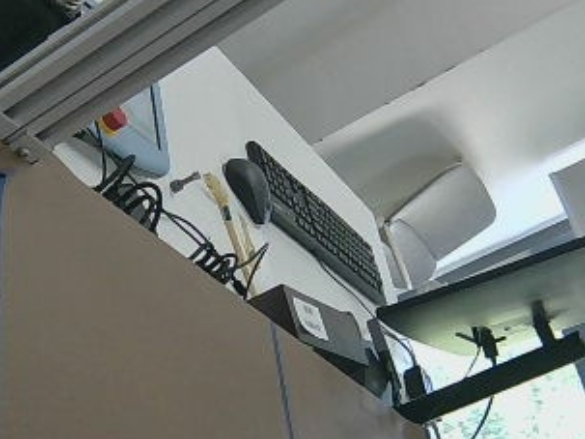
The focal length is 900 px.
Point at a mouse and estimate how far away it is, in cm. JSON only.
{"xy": [246, 180], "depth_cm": 131.3}
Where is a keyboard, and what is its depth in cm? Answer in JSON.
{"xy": [302, 213], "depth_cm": 148.9}
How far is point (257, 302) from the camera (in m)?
1.154
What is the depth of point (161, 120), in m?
1.118
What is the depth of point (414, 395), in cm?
160.3
